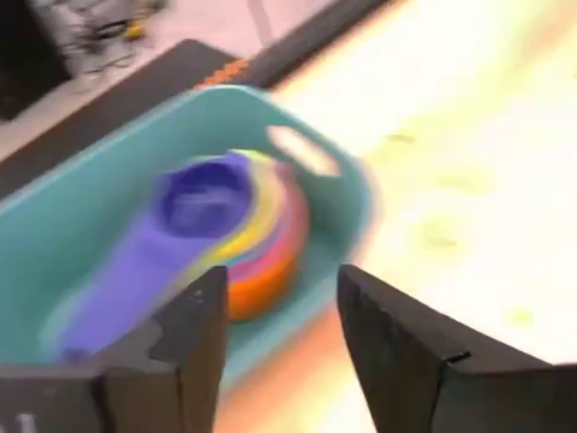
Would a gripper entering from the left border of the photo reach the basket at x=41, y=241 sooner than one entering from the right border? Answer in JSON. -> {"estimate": "yes"}
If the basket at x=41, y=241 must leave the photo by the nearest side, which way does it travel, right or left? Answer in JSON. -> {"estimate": "left"}
